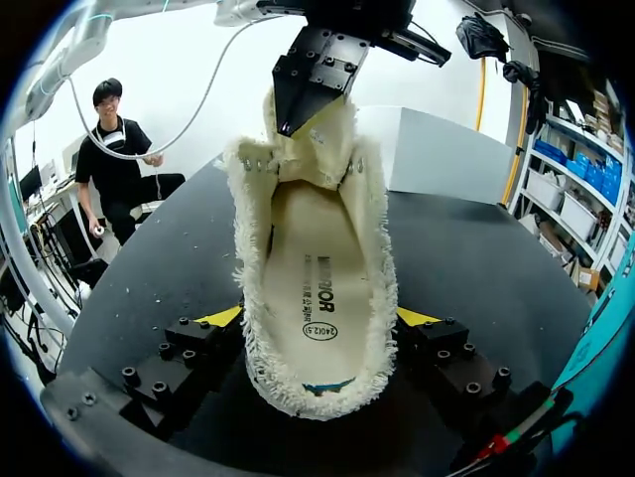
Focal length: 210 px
I want to know how far the surface at (300, 297) is from the camera. Measure in mm. 112 mm.
Say whether the surface at (482, 276) sits closer to the lens than the surface at (320, 306) does. Reply YES or NO. NO.
Looking at this photo, what's the depth of the surface at (360, 371)? Measure in mm. 67 mm.
please estimate depth for the surface at (442, 309)
Measure in mm. 134 mm.
Is it the surface at (444, 279) or the surface at (155, 222) that's farther from the camera? The surface at (155, 222).
